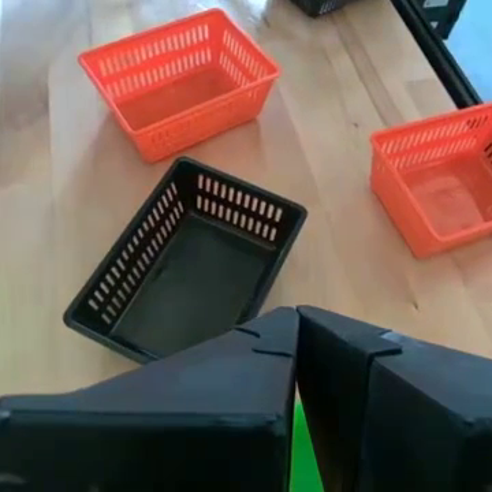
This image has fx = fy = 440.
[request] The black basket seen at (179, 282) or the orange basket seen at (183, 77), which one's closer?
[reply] Closer: the black basket
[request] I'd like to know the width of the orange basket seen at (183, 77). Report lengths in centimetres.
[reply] Just about 15.6 centimetres.
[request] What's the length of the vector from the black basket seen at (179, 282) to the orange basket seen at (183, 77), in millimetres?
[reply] 240 millimetres or so.
